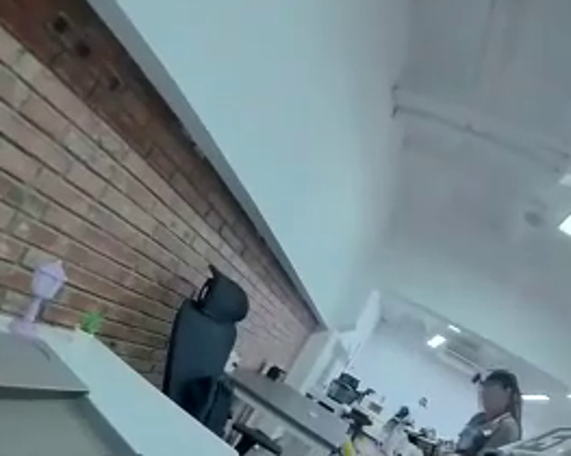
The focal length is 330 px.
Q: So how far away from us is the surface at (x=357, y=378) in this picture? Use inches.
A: 166.4 in.
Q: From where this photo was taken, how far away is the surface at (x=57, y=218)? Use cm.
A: 69.7 cm.
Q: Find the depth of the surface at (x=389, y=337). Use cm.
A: 448.6 cm.
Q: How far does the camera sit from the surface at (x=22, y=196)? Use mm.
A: 607 mm.
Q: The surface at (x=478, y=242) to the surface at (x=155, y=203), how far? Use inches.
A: 134.7 in.
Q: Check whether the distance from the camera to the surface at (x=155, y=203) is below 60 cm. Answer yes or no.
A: No.
